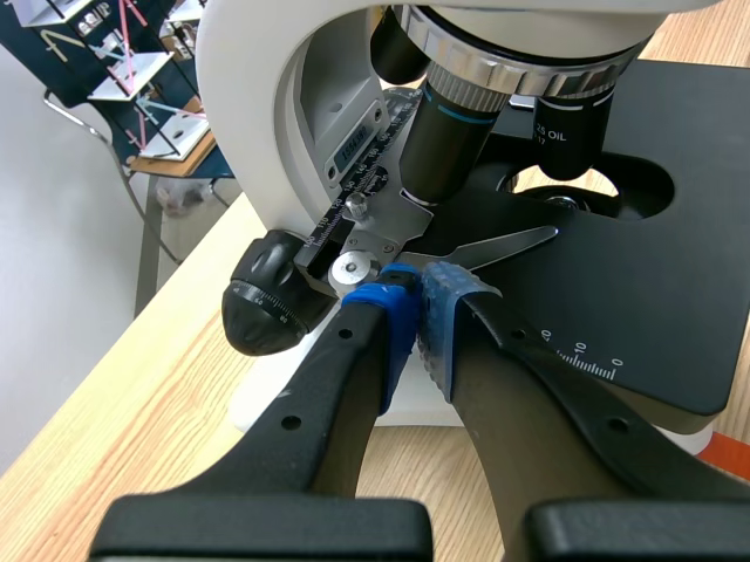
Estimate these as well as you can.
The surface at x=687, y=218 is 18.6 cm above the tabletop.
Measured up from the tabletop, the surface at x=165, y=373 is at 0.0 cm.
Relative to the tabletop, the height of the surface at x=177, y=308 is 0.0 cm.
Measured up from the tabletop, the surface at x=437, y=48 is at 25.2 cm.
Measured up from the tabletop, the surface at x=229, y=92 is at 22.9 cm.
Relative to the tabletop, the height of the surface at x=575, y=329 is 18.6 cm.
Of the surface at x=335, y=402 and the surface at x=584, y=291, the surface at x=335, y=402 is higher.
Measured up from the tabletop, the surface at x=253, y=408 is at 4.9 cm.
